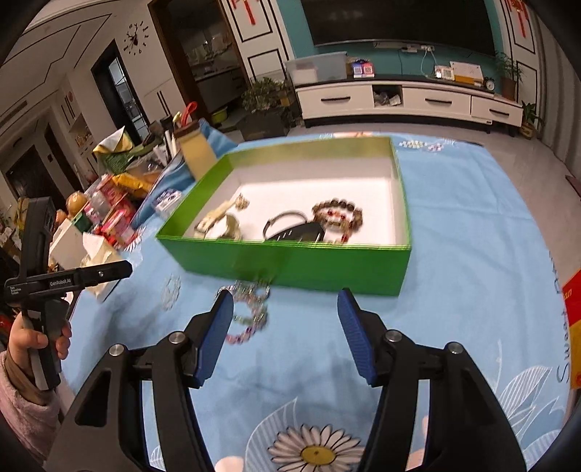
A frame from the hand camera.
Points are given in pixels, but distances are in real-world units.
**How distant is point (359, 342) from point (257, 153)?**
Around 33.4 centimetres.

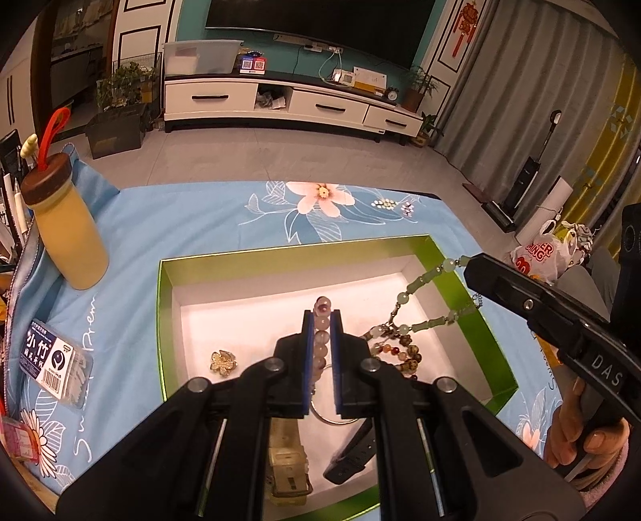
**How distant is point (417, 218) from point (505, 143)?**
Around 212.0 centimetres.

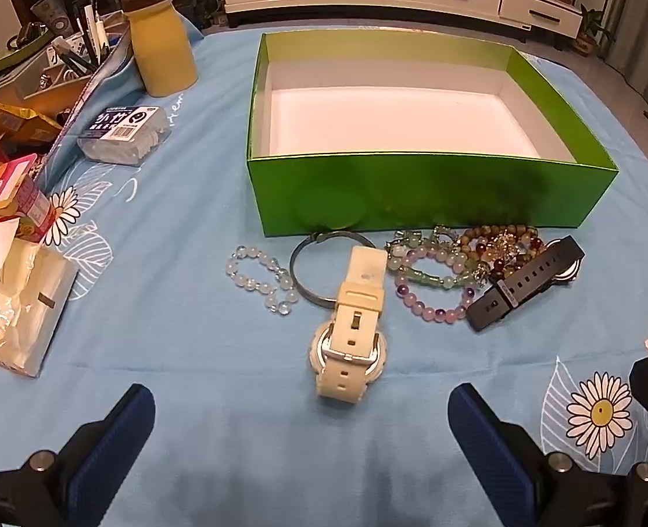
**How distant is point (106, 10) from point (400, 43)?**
Around 339.2 centimetres.

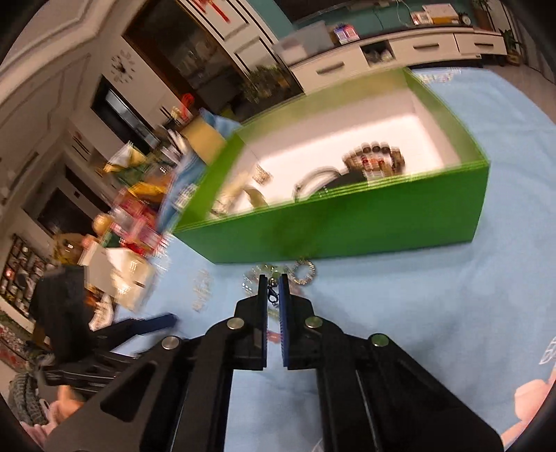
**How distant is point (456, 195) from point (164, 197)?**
Around 55.6 centimetres.

